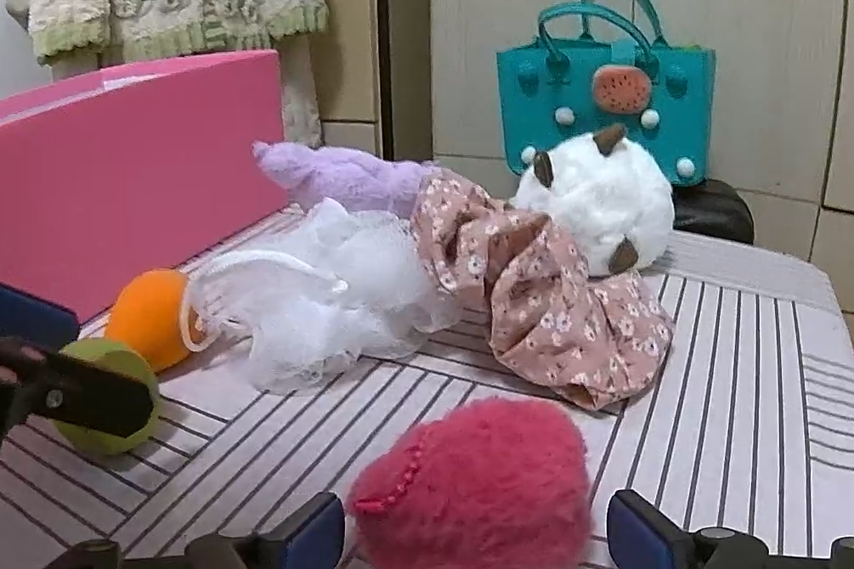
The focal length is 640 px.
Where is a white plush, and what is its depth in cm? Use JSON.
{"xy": [613, 197], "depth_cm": 28.9}
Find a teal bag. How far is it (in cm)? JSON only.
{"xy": [551, 101], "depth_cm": 83.2}
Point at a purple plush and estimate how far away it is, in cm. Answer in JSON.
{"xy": [353, 178], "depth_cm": 29.8}
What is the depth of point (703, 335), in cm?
27.2
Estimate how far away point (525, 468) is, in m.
0.139
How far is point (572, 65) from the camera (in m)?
0.795
